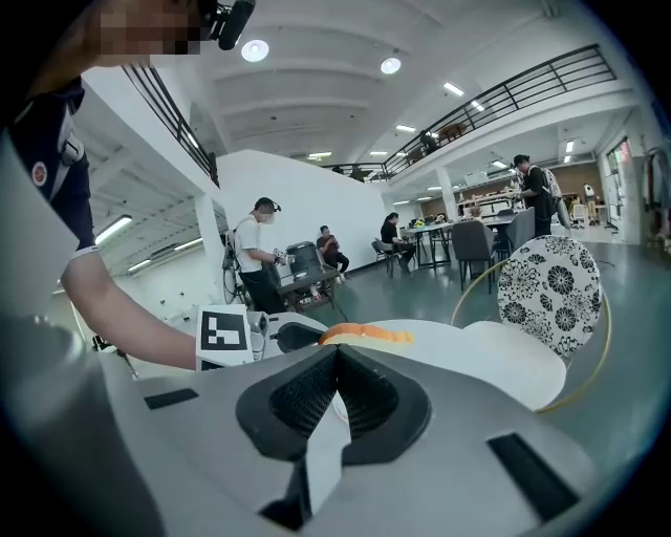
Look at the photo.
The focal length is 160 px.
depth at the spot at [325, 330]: 0.24 meters
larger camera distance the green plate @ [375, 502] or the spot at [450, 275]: Not in this picture
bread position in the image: [366, 334]
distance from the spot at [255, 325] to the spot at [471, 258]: 1.89 meters
